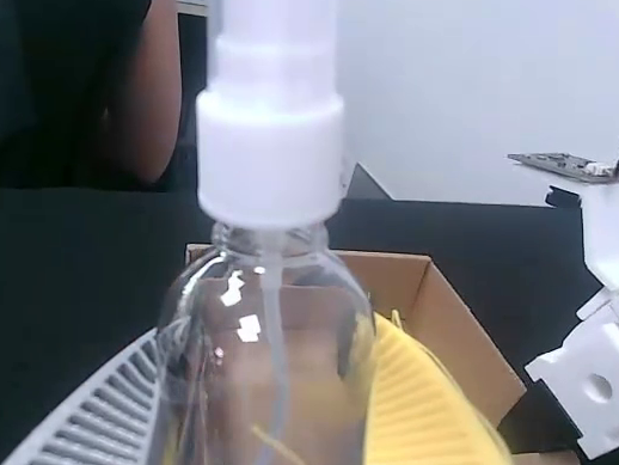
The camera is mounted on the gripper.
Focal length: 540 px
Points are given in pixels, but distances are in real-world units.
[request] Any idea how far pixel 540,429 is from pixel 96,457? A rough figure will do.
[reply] roughly 183 mm
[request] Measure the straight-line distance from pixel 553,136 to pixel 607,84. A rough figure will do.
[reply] roughly 116 mm
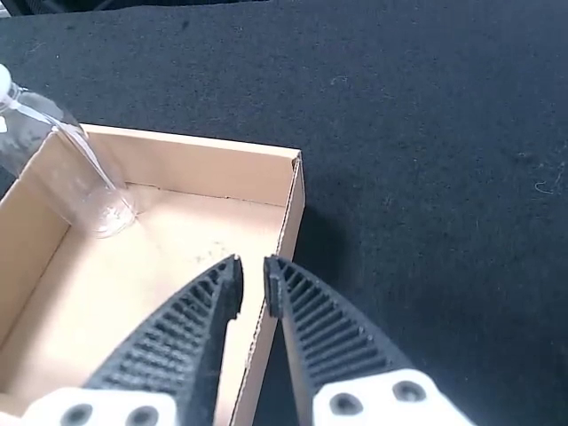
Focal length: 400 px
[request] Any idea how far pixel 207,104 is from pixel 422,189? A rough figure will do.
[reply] roughly 165 mm
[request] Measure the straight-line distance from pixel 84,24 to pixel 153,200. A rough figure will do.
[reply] roughly 223 mm
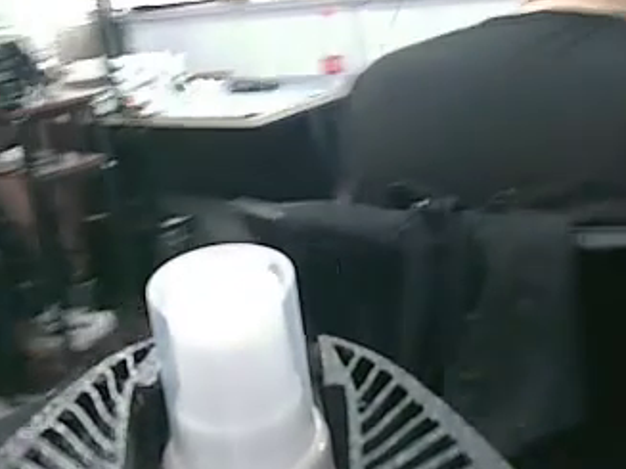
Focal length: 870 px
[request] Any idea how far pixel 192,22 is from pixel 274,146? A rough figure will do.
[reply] roughly 857 mm
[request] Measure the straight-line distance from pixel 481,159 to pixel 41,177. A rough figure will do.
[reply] roughly 1260 mm
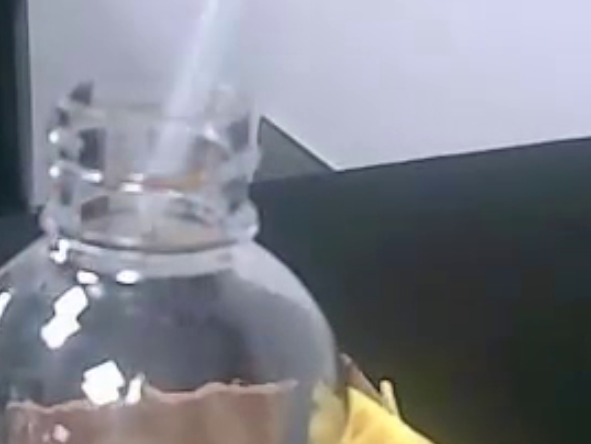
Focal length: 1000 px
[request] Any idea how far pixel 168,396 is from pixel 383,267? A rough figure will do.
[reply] roughly 415 mm
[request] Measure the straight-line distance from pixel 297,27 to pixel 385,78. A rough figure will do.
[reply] roughly 189 mm
